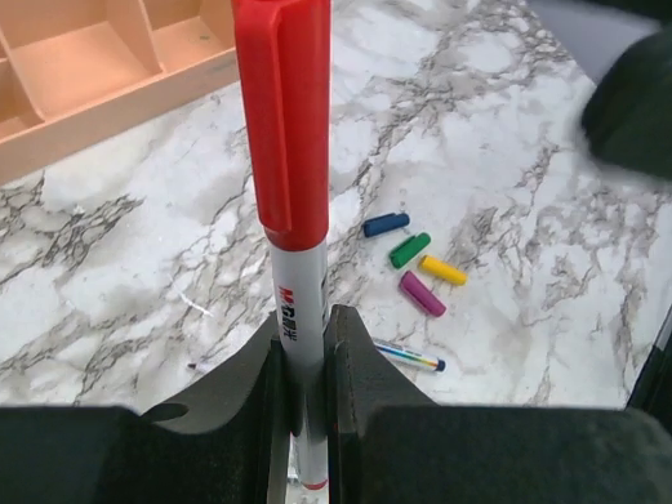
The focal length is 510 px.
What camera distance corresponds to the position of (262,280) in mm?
340

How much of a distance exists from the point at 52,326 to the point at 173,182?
11.7 cm

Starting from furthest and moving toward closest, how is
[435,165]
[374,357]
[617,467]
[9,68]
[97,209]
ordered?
[435,165]
[97,209]
[9,68]
[374,357]
[617,467]

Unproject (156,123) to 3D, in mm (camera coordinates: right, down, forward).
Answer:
(-124, -89, 349)

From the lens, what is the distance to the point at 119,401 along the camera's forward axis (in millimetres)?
277

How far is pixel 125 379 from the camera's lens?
282mm

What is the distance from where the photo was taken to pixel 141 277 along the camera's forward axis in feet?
1.005

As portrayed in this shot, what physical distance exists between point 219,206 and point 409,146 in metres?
0.186

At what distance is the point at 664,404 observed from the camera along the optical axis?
453 mm

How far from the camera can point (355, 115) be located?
0.432 metres

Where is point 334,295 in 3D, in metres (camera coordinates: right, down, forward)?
(-0.001, 0.031, 0.359)

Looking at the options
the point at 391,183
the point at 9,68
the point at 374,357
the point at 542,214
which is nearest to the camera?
the point at 374,357

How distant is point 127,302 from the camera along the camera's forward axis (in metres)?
0.298

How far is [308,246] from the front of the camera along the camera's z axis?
0.083 metres

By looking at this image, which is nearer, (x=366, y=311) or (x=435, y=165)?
(x=366, y=311)

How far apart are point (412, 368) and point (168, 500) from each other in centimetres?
33.1

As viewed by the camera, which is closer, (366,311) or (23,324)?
(23,324)

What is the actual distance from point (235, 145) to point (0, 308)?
182 mm

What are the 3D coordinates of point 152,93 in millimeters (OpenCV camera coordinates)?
(-117, -101, 321)

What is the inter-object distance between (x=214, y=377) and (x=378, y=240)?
0.308 metres

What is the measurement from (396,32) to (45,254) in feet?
1.238

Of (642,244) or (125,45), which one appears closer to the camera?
(125,45)

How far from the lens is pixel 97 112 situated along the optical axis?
0.297 metres
